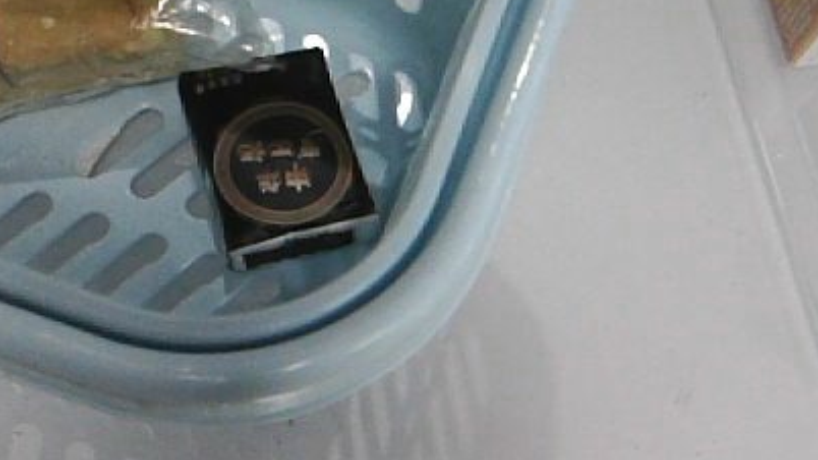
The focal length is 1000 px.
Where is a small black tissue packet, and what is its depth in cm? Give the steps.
Position in the image: (275, 151)
Opposite edges: (252, 66), (307, 252)
Span in the image = sqrt((307 - 252)^2 + (252 - 66)^2) = 194 px
Real span: about 7.4 cm
Distance from the camera = focal length * real span / span in the image = 1000 * 7.4 / 194 = 38.1 cm
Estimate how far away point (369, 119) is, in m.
0.401
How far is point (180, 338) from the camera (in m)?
0.180
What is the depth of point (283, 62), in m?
0.379
